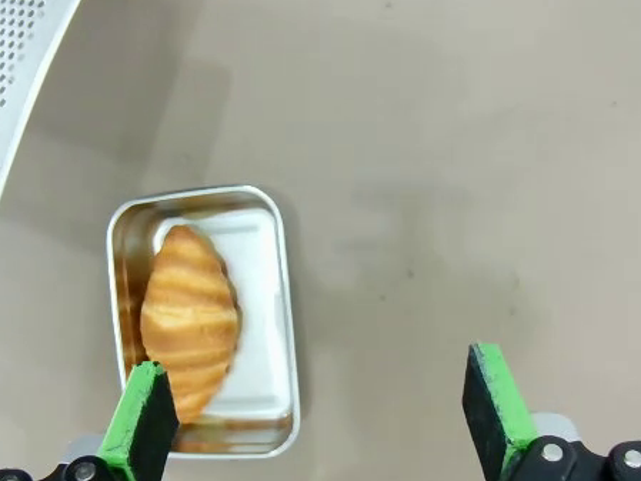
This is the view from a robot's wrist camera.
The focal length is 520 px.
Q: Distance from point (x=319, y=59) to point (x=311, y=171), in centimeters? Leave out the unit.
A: 8.9
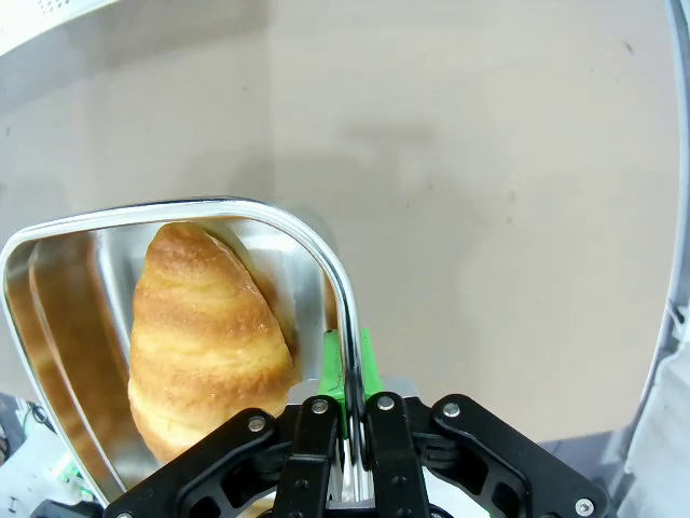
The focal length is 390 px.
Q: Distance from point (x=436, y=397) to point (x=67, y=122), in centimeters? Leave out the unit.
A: 51.7
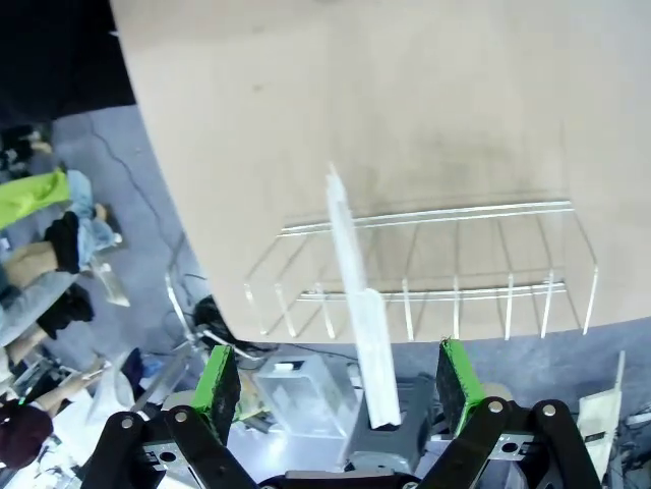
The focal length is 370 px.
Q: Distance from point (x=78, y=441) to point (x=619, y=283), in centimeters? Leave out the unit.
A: 286.9
